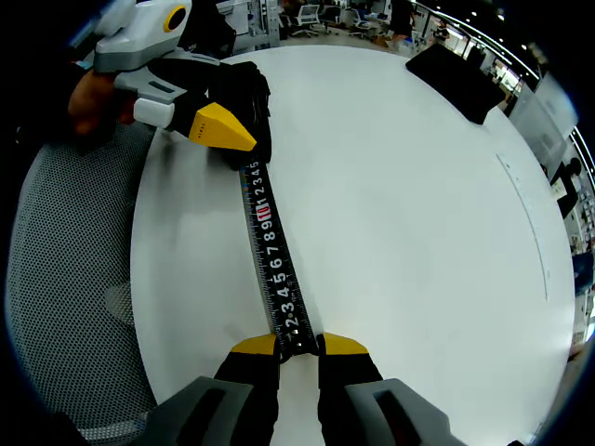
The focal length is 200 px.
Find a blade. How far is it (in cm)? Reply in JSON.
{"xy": [274, 269], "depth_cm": 12.1}
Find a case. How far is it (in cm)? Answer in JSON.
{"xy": [244, 103], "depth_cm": 13.6}
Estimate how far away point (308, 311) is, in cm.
13.4
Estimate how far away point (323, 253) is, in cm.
14.8
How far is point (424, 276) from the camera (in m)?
0.14
